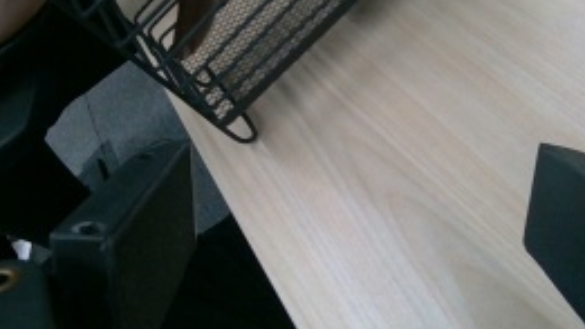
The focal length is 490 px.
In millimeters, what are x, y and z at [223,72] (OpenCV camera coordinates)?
(-37, -50, 261)

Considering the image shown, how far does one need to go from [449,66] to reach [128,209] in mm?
186

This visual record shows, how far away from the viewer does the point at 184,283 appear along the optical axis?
0.37 meters

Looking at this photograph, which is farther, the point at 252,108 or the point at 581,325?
the point at 252,108

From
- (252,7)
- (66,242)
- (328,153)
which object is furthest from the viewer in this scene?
(252,7)

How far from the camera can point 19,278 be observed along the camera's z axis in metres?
0.07

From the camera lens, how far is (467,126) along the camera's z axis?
206mm

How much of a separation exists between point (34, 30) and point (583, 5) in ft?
1.17

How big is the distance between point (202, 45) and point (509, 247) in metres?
0.23

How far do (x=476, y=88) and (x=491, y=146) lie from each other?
0.03 m

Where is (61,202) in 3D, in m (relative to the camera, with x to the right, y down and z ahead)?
(-0.215, 0.035, 0.467)

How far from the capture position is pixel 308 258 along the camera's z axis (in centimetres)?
22.2

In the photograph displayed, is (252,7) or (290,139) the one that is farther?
(252,7)

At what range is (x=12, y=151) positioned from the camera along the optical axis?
34.5 centimetres

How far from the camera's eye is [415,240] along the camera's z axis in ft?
0.65

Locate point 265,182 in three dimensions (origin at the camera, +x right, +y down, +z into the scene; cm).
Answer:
(-1.3, 0.9, 25.3)

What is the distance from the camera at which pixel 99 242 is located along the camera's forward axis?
0.07 meters

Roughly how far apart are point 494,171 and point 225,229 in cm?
24.5

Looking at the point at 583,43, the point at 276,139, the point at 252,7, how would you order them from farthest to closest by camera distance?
the point at 252,7 → the point at 276,139 → the point at 583,43

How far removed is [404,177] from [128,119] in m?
1.47

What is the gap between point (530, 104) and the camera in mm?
195

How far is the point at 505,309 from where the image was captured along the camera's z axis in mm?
172

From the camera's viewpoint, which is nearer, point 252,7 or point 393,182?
point 393,182
